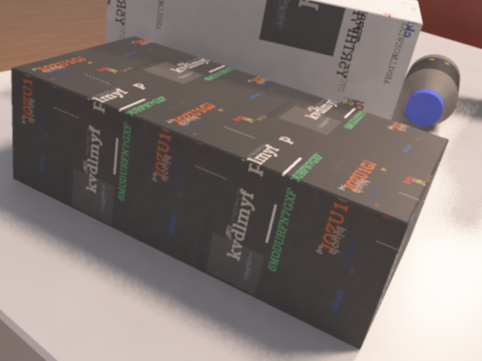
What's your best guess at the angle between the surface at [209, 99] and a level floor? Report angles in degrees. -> 0°
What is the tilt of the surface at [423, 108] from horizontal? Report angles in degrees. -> 90°
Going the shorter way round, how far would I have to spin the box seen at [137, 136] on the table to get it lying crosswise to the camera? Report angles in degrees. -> 27°
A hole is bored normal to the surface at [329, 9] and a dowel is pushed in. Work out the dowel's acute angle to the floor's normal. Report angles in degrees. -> 89°
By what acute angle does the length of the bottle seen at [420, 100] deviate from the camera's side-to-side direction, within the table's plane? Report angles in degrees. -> 68°
